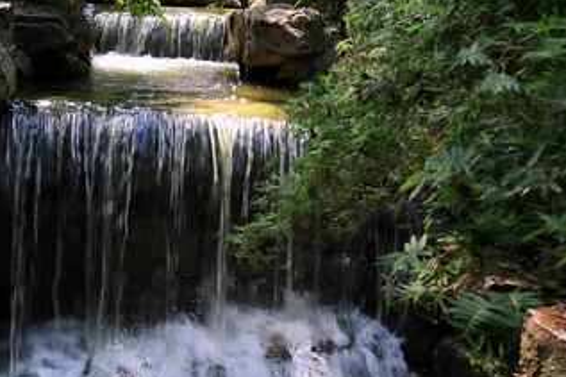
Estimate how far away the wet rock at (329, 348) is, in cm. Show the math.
Endpoints: (310, 346), (351, 346)
Actual span ≈ 36.0 cm
Span in the image = 351 - 310 = 41 px
Focal length ≈ 810 px
Distance from the camera = focal length · actual span / span in the image = 810 · 36.0 / 41 = 711.2 cm
